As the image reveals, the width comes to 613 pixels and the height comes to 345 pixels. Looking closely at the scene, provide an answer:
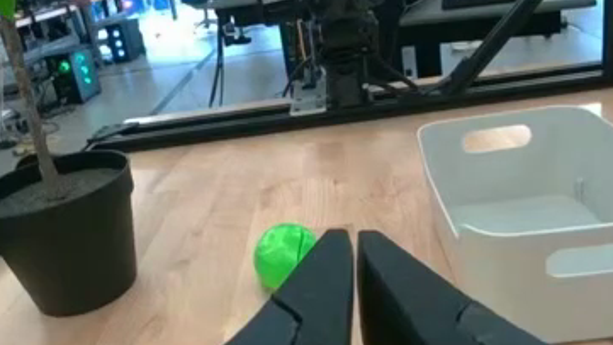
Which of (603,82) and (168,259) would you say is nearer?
(168,259)

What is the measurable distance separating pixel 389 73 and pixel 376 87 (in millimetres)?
29

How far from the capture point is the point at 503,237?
28.7cm

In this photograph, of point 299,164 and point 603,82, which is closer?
point 299,164

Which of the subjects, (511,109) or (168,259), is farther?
(511,109)

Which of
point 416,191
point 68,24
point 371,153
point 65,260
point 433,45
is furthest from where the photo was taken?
point 68,24

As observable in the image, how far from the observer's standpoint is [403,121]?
721 mm

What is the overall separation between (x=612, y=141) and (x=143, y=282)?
37.3cm

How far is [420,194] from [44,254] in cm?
32.4

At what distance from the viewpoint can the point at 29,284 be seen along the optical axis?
408 mm

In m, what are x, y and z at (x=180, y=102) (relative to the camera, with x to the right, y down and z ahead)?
(-0.794, -0.441, 3.473)

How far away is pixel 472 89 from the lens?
745 millimetres

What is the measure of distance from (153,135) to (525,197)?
518 mm

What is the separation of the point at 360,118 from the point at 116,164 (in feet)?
1.23

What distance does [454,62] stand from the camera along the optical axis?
110.3 cm

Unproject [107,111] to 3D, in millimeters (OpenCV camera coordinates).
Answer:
(-1376, -425, 3798)

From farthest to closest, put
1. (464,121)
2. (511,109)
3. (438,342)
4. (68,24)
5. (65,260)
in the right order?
(68,24) > (511,109) > (464,121) > (65,260) > (438,342)

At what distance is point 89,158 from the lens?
0.48 metres

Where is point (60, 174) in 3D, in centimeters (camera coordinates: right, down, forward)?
(-21.2, 0.1, 47.2)

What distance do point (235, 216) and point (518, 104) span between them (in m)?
0.40

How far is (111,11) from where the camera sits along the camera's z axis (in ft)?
15.07

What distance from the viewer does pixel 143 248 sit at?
0.51 m

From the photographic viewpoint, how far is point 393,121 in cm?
72.7
